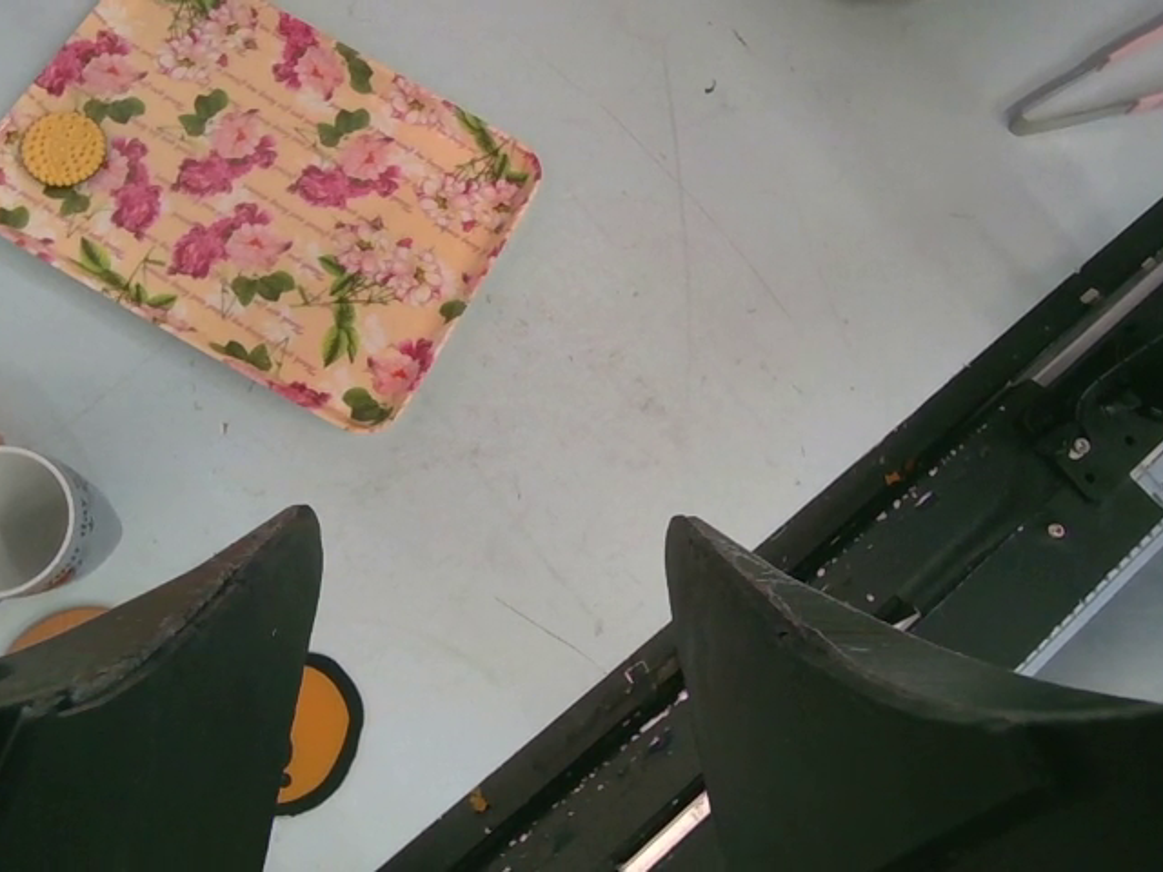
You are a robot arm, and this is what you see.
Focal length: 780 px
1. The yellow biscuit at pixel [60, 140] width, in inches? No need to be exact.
2 in
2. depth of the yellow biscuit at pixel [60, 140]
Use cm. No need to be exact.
47 cm
